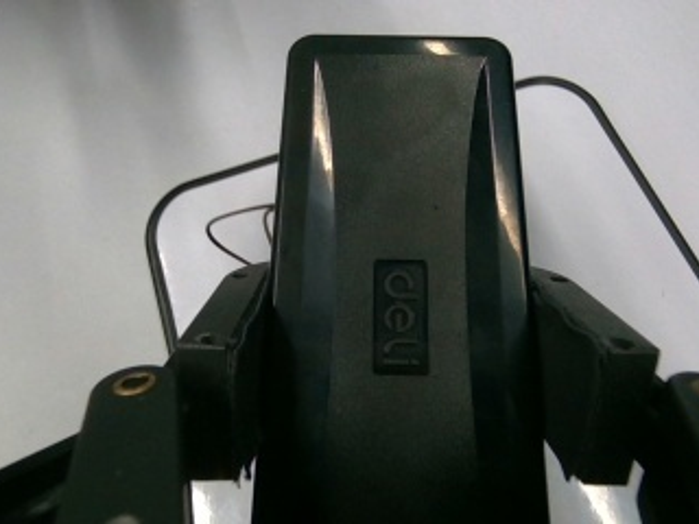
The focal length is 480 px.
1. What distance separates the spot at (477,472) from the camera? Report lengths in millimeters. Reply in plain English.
The distance between the lens and the spot at (477,472) is 71mm.
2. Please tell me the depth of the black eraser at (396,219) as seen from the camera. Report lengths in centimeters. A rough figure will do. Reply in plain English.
The camera sees the black eraser at (396,219) at a depth of 8cm.
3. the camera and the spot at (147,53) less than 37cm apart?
yes
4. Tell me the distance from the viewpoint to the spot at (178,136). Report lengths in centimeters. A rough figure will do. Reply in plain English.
The distance from the camera to the spot at (178,136) is 17cm.
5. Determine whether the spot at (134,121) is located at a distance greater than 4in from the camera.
yes
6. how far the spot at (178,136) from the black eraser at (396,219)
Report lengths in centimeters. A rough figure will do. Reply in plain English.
The Euclidean distance from the spot at (178,136) to the black eraser at (396,219) measures 12cm.
